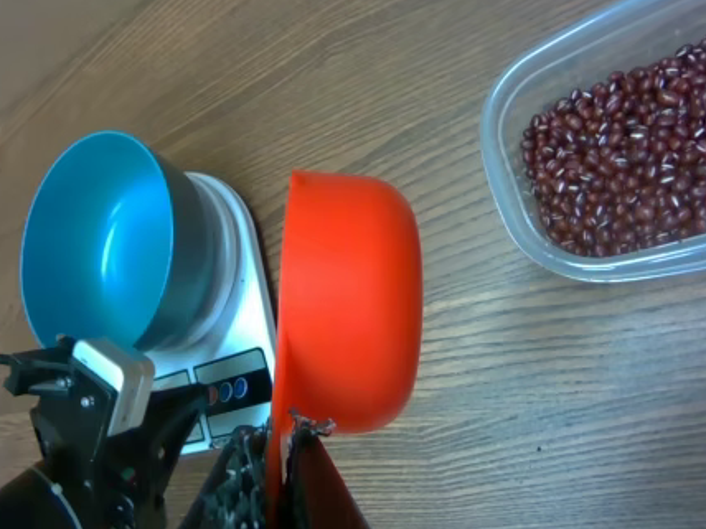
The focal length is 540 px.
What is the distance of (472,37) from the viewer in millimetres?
357

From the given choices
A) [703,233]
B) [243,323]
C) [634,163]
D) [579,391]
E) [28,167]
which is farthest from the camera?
[28,167]

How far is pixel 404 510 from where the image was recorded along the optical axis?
339mm

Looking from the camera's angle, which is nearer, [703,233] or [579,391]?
[703,233]

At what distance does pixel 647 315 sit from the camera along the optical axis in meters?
0.297

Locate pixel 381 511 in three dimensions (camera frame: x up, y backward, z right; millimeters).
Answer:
(-157, -345, 17)

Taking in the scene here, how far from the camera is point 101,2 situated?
504 millimetres

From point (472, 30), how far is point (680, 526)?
301 mm

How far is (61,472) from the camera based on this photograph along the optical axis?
0.277 meters

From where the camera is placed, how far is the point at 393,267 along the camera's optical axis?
3.90 inches

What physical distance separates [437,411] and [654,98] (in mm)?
203

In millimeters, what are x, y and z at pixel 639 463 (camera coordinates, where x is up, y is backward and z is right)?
(-101, -290, 144)

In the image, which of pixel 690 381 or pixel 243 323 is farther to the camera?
pixel 243 323

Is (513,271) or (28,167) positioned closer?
(513,271)

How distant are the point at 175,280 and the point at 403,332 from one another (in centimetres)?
25.2

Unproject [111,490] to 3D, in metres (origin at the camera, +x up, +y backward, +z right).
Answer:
(-0.124, -0.280, -0.132)

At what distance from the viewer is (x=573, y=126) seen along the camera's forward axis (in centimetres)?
28.8

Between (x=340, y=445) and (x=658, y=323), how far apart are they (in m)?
0.201

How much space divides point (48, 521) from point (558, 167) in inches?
12.57

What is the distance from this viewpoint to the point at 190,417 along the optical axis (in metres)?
0.357

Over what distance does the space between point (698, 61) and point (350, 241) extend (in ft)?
0.834

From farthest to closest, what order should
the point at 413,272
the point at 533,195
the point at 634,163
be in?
1. the point at 533,195
2. the point at 634,163
3. the point at 413,272

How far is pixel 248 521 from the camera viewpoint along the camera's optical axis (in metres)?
0.061
